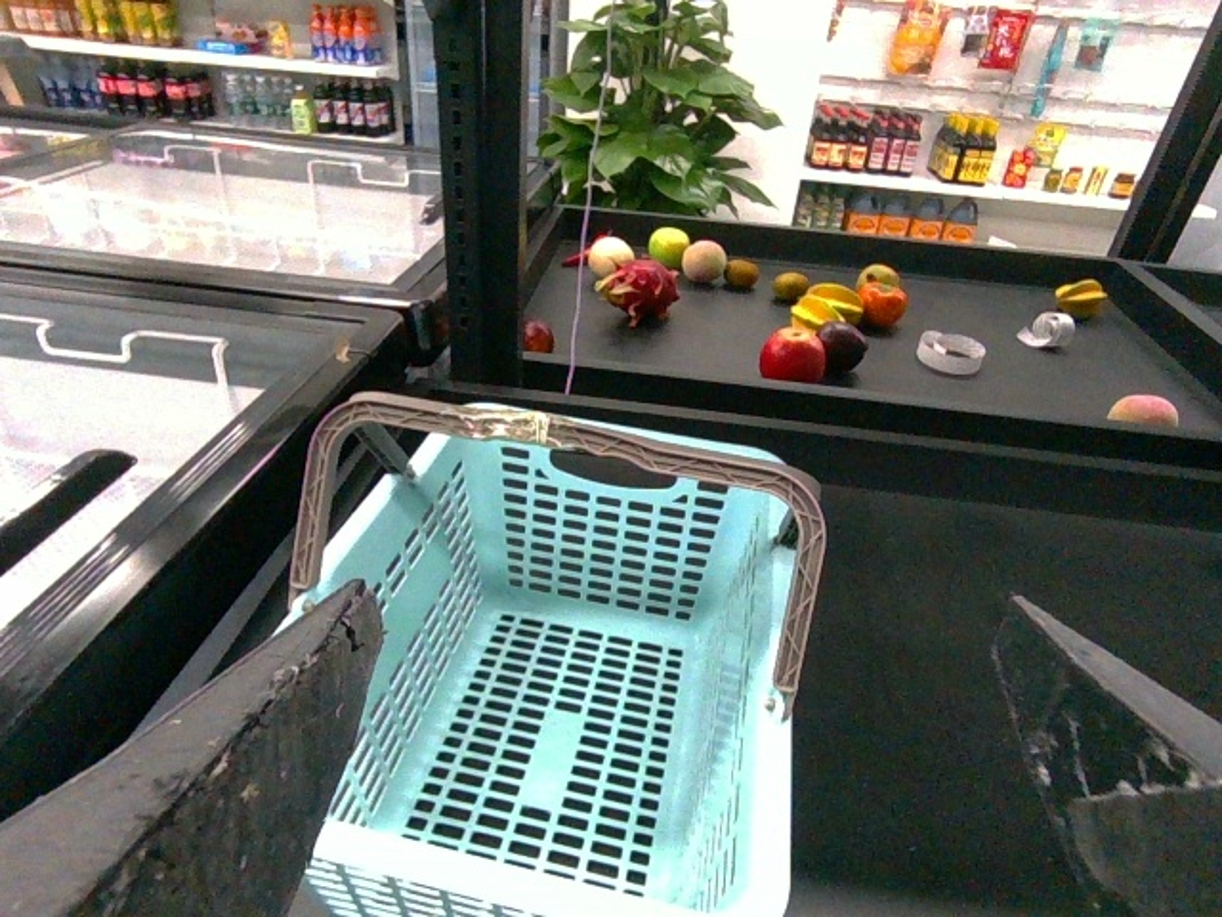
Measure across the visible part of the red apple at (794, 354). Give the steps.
Actual span ≈ 9.1 cm
Opposite edges: (760, 354), (823, 354)
Apparent span = 823 - 760 = 63 px
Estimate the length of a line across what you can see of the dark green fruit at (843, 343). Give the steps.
Actual span ≈ 7.3 cm
Opposite edges: (838, 322), (850, 368)
Apparent span = √((850 - 838)² + (368 - 322)²) = 48 px
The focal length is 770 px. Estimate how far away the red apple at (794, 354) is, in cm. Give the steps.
Distance = focal length × actual span / apparent span = 770 × 9.1 / 63 = 111.2 cm
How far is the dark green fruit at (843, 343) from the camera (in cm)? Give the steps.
Distance = focal length × actual span / apparent span = 770 × 7.3 / 48 = 117.1 cm
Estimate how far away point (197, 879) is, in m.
0.065
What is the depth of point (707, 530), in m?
0.648
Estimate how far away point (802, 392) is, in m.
0.996
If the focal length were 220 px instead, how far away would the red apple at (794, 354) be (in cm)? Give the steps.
Distance = focal length × actual span / apparent span = 220 × 9.1 / 63 = 31.8 cm
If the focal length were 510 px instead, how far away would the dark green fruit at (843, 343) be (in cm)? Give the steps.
Distance = focal length × actual span / apparent span = 510 × 7.3 / 48 = 77.6 cm
